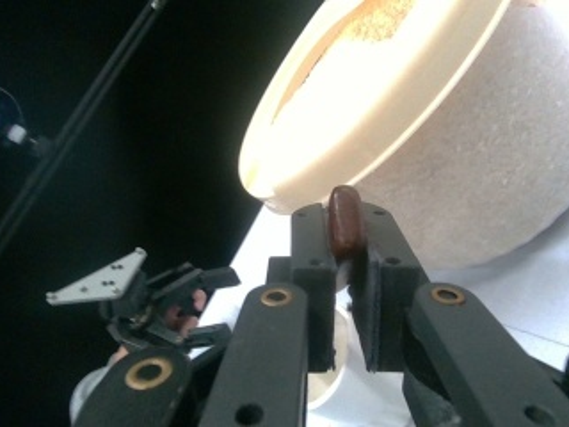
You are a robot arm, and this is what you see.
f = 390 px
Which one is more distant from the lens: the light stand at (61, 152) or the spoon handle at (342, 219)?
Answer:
The light stand
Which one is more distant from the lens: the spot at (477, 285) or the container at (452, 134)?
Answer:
The spot at (477, 285)
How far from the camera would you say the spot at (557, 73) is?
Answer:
About 17.0 cm
